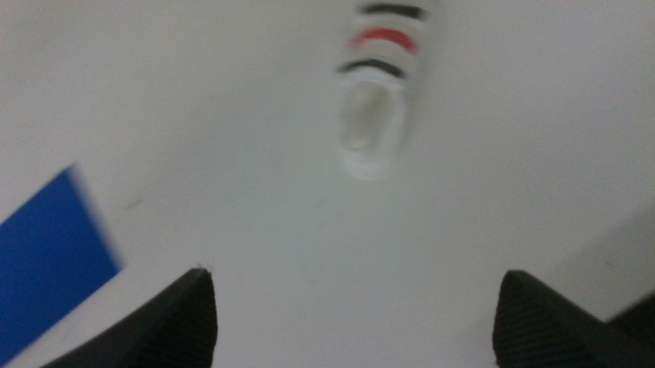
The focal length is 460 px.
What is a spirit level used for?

A spirit level is used to check whether a surface is perfectly horizontal or vertical.

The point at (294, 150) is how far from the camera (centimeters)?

32.4 centimetres

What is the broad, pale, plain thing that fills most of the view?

A flat surface

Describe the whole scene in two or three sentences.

A blurry view looks down on a pale, mostly empty surface. A white, rounded object with black and red bands lies near the top, and a solid blue shape with straight edges is at the left. Dark gripper fingers show at the bottom.

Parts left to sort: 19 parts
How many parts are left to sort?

There are 19 parts left to sort.

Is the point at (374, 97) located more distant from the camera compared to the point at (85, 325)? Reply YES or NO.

NO

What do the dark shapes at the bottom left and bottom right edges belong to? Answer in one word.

Gripper

